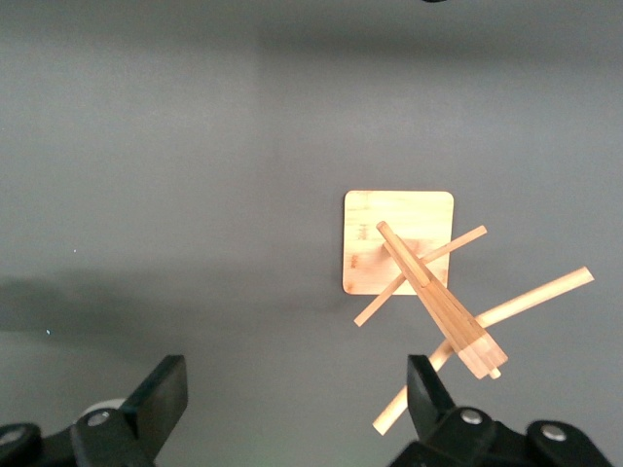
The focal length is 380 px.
Prompt: the depth at the point at [538, 189]? (Unit: cm)
Response: 56.7

Prompt: Is the point at [356, 30] further back in the scene than the point at [301, 377]? (yes/no)
Response: no

Prompt: Which is closer to where the photo was taken from, the point at [210, 374] or the point at [492, 350]?
Response: point at [492, 350]

Prompt: How far into the scene is the point at [600, 204], counting from the camera? (Unit: cm)
Response: 56.9

Prompt: please estimate depth for the point at [390, 82]
(Unit: cm)
Response: 54.1

